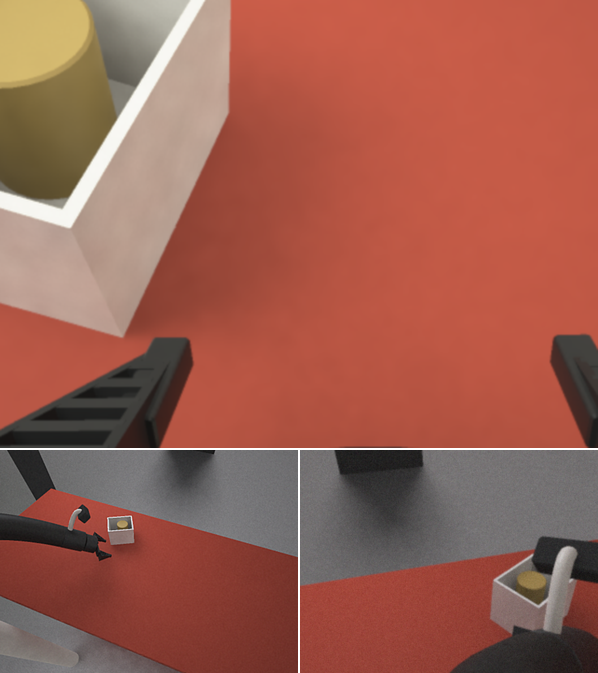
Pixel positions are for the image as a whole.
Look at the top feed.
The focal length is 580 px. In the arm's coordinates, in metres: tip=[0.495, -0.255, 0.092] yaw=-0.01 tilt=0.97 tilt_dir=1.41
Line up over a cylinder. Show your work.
Cylinder: pixel (29, 81)
Spot straight below the gripper: (327, 403)
Gap right in the picture ~ -0.094 m
Gap up in the picture ~ 0.066 m
Picture right, in the arm's axes = (cos(yaw), sin(yaw)) = (cos(-0.01), sin(-0.01)) = (1.000, -0.010)
Picture up, in the arm's axes = (-sin(yaw), cos(yaw)) = (0.010, 1.000)
Move = gap right * picture right + gap up * picture up = -0.094 * (1.000, -0.010) + 0.066 * (0.010, 1.000) = (-0.093, 0.067) m
New position = tip + move = (0.495, -0.255) + (-0.093, 0.067) = (0.402, -0.188) m
Length of the move = sqrt((-0.093)**2 + 0.067**2) = 0.115 m
Lined up before the move (within 0.02 m)? 0.115 >= 0.02, so no
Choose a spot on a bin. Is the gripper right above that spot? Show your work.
Bin: pixel (149, 142)
Spot straight below the gripper: (327, 403)
Gap right in the picture ~ -0.060 m
Gap up in the picture ~ 0.052 m
Picture right, in the arm's axes = (cos(yaw), sin(yaw)) = (cos(-0.01), sin(-0.01)) = (1.000, -0.010)
Picture up, in the arm's axes = (-sin(yaw), cos(yaw)) = (0.010, 1.000)
Move = gap right * picture right + gap up * picture up = -0.060 * (1.000, -0.010) + 0.052 * (0.010, 1.000) = (-0.059, 0.053) m
New position = tip + move = (0.495, -0.255) + (-0.059, 0.053) = (0.436, -0.202) m
Length of the move = sqrt((-0.059)**2 + 0.053**2) = 0.079 m
Lined up (within 0.02 m)? 0.079 >= 0.02, so no
